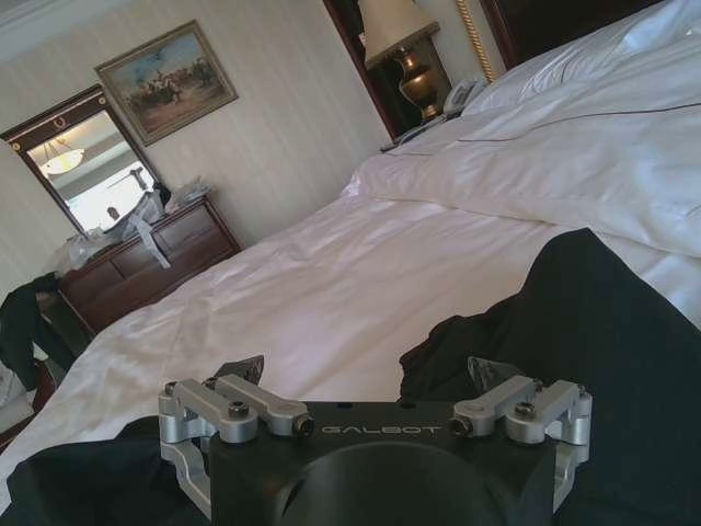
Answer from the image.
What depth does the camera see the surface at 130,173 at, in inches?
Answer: 125.1 in
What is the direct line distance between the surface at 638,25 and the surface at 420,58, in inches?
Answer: 54.8 in
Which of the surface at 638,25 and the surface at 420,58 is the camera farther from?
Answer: The surface at 420,58
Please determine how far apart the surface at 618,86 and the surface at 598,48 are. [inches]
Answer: 26.1 in
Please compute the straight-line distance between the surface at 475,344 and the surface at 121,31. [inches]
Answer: 143.9 in
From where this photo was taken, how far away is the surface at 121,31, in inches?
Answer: 120.0 in
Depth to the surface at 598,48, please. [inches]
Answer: 46.1 in
